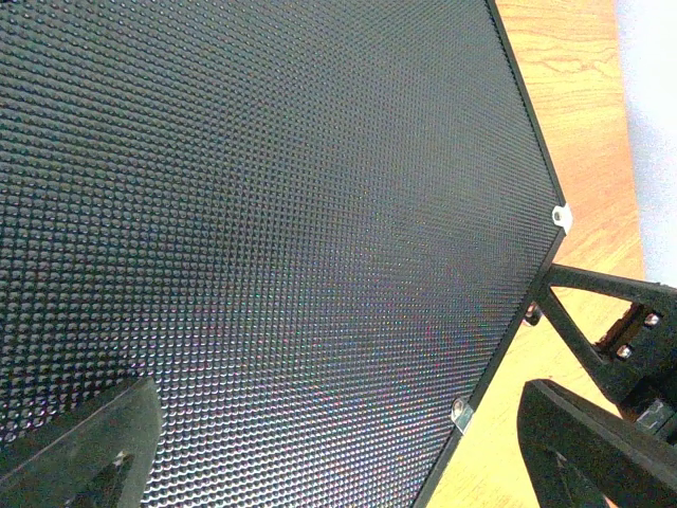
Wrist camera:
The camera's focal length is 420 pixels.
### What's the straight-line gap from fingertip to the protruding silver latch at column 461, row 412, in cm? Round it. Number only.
12

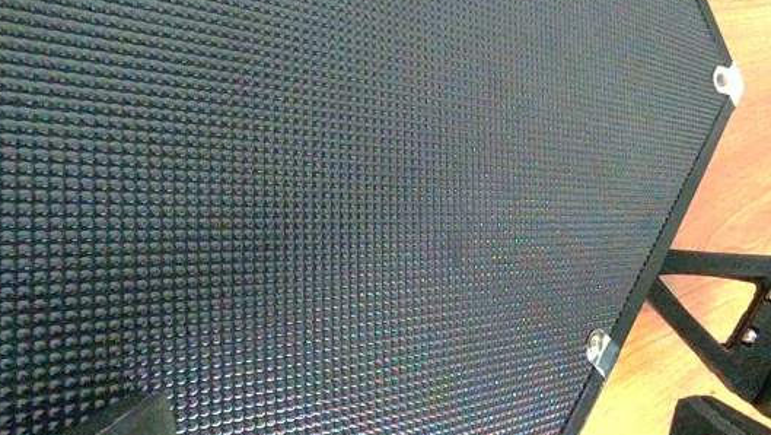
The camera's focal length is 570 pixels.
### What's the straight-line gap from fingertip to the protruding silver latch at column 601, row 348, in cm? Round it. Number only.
12

